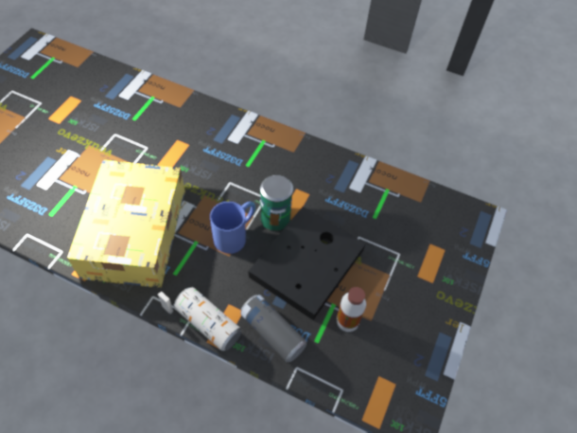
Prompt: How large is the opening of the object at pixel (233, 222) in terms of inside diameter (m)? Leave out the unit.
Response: 0.068

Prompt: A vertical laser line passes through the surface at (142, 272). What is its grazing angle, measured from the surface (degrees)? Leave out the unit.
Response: 0

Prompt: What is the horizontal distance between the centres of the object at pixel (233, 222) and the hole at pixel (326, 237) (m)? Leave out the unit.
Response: 0.206

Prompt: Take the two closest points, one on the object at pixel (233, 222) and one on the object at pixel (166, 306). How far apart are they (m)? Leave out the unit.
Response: 0.159

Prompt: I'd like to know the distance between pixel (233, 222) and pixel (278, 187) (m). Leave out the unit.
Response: 0.141

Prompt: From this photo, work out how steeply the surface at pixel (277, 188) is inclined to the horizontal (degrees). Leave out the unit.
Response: 0

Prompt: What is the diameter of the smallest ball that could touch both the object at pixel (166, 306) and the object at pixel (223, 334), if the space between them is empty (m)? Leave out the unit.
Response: 0.006

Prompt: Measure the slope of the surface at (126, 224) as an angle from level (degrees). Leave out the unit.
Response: 0

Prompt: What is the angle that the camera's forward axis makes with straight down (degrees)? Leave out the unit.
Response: 33

